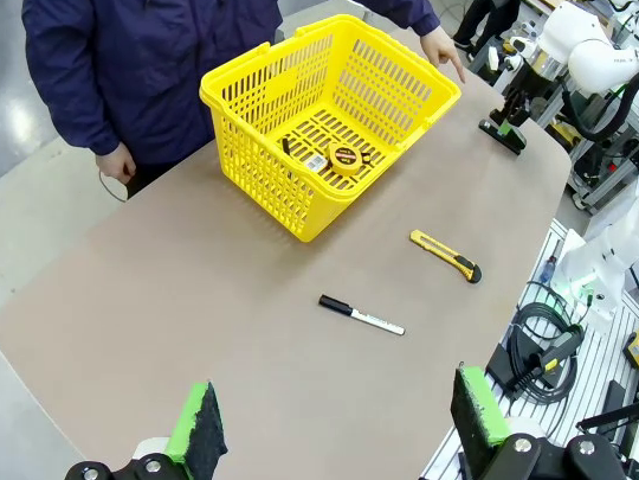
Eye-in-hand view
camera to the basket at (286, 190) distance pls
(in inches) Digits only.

22.2

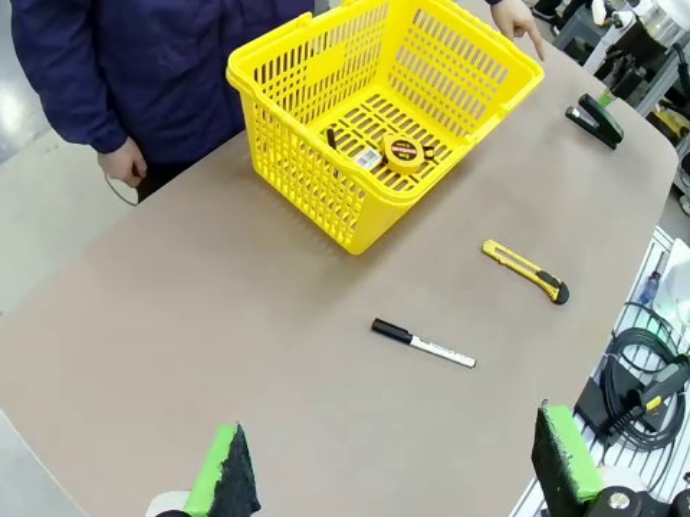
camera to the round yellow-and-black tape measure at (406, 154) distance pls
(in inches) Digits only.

29.1

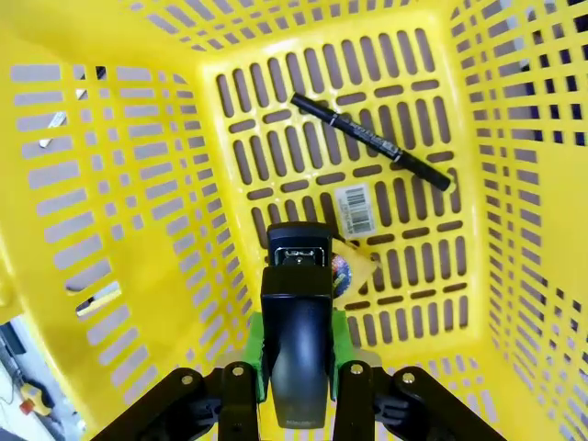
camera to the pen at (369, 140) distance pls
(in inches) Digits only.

8.6

